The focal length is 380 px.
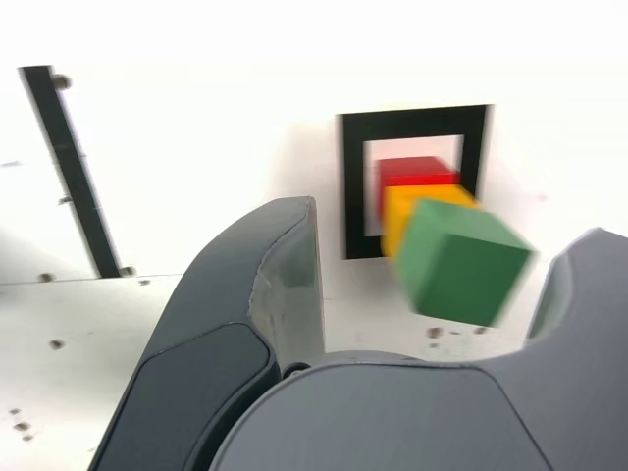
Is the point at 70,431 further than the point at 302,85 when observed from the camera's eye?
Yes

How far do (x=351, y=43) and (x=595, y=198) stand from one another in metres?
0.204

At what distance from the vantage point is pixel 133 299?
301 mm

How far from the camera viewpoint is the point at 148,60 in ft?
0.745

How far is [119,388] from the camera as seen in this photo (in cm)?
34.2

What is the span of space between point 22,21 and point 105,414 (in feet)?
1.060

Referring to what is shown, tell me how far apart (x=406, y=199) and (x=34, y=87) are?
0.764ft

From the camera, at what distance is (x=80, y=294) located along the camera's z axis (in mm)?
298

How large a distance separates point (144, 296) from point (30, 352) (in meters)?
0.122

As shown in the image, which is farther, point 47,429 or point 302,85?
point 47,429

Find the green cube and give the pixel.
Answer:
(459, 260)

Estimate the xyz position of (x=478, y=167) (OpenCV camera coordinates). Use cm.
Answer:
(11.4, -4.7, 26.0)

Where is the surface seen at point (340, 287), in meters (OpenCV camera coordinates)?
(0.023, 0.040, 0.299)

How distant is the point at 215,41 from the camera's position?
0.223 meters

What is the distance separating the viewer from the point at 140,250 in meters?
0.282

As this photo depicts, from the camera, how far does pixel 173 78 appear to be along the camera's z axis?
0.760 feet

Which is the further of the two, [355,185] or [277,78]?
[355,185]

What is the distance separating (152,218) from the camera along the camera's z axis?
0.890ft
